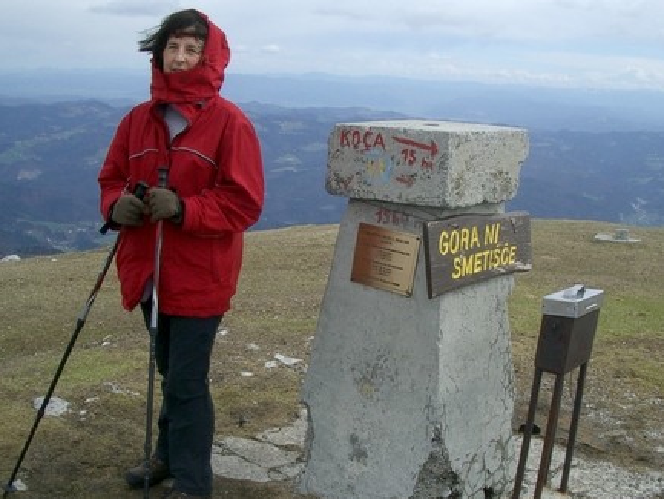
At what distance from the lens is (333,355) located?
5941 mm

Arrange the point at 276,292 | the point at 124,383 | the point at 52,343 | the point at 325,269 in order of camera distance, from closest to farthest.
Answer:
the point at 124,383 → the point at 52,343 → the point at 276,292 → the point at 325,269

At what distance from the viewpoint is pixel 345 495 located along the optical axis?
19.6 ft

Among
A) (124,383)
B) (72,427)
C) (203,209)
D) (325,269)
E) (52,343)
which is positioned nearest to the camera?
(203,209)

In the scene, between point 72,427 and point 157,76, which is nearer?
point 157,76

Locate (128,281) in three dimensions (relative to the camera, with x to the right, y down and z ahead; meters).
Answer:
(-1.37, 0.22, 5.46)

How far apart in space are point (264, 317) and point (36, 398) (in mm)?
4916

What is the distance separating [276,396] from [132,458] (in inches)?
86.4

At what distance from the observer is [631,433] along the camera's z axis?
819 centimetres

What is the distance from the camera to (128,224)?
5171 mm

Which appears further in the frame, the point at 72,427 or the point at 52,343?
the point at 52,343

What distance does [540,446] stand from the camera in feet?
25.0

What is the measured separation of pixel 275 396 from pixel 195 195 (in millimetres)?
3981

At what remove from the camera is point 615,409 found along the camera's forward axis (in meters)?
8.88

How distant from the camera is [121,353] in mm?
10005

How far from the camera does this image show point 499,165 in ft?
18.1

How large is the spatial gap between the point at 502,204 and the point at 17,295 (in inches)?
496

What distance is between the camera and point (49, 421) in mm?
7323

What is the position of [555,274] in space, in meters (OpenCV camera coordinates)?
(4.91, 0.54, 17.79)

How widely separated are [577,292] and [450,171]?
1371 millimetres

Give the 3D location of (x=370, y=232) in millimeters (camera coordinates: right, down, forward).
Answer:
(266, -117, 5627)

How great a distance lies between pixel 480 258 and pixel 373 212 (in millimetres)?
805

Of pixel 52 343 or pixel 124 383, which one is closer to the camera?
pixel 124 383
